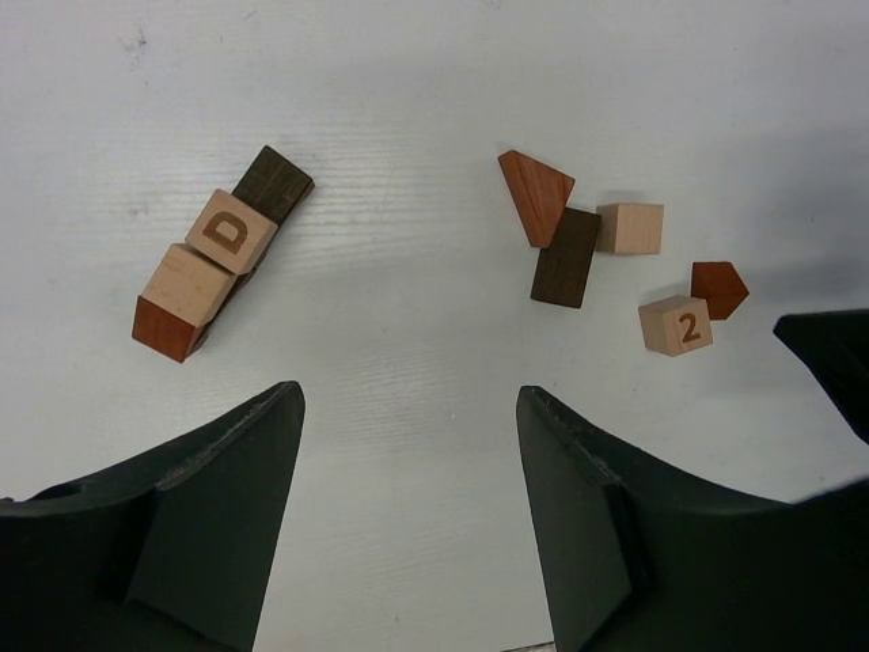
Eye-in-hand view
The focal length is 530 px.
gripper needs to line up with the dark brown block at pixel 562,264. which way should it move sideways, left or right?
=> Right.
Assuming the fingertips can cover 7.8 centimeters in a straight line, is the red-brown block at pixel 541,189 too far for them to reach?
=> Yes.
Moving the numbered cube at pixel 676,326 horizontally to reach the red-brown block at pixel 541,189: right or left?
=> Left.
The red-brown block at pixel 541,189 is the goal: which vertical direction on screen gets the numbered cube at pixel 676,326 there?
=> Up.
